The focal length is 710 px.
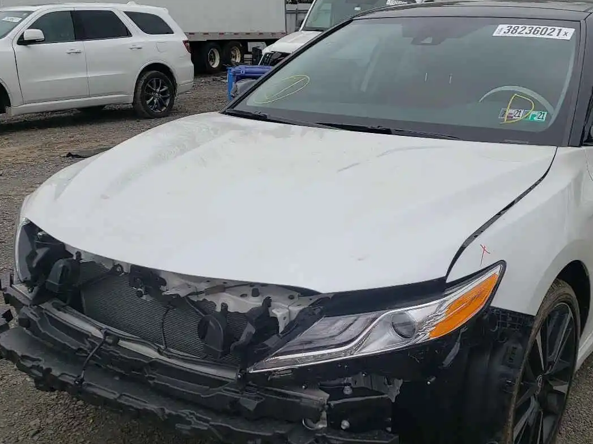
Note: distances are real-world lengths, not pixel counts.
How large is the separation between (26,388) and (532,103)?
260cm

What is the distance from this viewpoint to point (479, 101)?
3.05 m

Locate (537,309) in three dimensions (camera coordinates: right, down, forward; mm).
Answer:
(782, 283, 2239)

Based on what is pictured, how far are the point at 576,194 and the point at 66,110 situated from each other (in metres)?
9.63

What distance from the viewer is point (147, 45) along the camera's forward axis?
11518 millimetres

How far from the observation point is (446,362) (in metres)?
1.99

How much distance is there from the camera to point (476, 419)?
2099 mm

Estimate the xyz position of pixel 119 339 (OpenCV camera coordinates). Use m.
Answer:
(-0.57, 0.38, 2.28)

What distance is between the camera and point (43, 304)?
2.51 meters

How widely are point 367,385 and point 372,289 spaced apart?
0.92 ft

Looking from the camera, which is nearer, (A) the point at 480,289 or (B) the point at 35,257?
(A) the point at 480,289

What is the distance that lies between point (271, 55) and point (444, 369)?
936cm

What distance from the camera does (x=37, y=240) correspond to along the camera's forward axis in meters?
2.56

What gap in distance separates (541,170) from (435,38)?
3.92 ft

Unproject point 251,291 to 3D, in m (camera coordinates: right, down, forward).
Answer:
(-0.13, 0.20, 2.04)

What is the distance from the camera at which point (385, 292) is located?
197 cm

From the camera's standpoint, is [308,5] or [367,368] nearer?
[367,368]

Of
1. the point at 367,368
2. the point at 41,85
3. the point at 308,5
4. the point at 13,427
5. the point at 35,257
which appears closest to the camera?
the point at 367,368

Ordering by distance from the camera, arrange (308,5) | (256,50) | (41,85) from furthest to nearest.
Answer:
(308,5)
(256,50)
(41,85)

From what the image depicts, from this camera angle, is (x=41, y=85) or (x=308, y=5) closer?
(x=41, y=85)

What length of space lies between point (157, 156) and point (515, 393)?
1.69 meters

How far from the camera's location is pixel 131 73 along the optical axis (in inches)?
447

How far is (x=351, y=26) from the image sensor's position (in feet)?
12.9
